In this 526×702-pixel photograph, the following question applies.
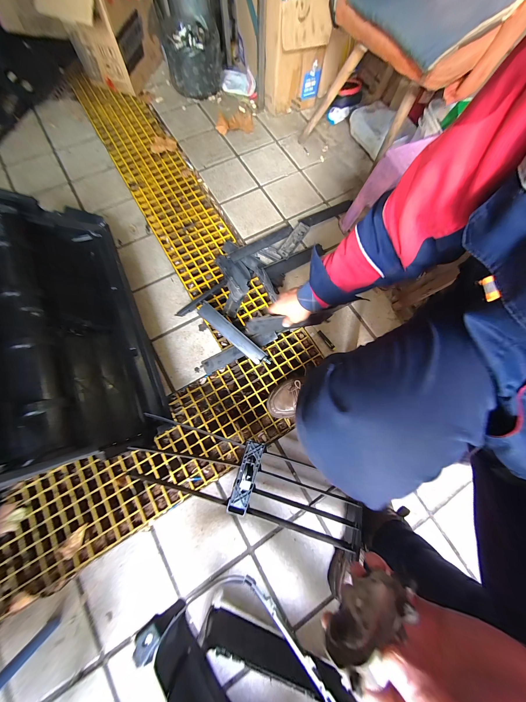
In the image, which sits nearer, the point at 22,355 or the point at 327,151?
the point at 22,355

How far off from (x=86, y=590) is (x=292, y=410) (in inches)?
28.68

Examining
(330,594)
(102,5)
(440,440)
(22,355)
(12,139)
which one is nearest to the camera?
(440,440)

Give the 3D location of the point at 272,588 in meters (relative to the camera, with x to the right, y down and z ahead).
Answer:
(0.027, 0.651, 0.612)

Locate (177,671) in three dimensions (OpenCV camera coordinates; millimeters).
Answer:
(-168, 631, 440)

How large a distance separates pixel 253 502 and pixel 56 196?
1.520 m

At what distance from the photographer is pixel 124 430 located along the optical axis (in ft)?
2.120

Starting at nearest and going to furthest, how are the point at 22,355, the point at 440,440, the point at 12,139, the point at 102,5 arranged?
the point at 440,440 < the point at 22,355 < the point at 102,5 < the point at 12,139

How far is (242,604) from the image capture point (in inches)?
24.18

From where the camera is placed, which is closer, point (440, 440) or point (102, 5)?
point (440, 440)

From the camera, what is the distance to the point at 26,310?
567 millimetres

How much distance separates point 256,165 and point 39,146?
3.356 feet

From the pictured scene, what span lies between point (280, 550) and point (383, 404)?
0.668 m

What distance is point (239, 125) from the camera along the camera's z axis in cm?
114.4

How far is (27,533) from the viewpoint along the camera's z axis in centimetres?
63.2

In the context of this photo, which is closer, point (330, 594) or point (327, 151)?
point (330, 594)

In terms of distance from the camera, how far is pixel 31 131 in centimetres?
106.7

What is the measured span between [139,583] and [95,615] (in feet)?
0.409

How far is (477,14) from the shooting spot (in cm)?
62.9

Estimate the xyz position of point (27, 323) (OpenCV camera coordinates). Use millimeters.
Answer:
(-612, -71, 581)

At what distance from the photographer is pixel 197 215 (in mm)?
970

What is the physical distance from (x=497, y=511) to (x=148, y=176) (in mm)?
1498

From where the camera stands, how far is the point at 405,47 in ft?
2.130
